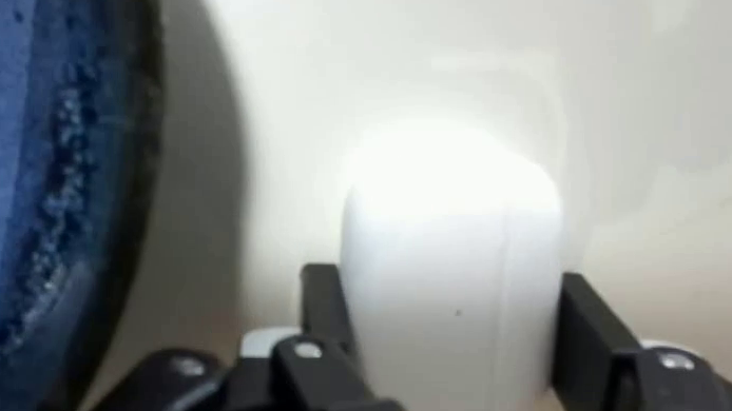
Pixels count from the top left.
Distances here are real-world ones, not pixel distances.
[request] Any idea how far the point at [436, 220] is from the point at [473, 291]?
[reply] 16 mm
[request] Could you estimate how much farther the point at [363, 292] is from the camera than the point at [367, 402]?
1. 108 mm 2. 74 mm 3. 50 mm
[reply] 3
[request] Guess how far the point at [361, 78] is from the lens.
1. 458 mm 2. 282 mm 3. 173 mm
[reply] 3
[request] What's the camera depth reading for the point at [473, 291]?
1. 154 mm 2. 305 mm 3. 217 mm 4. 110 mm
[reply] 1
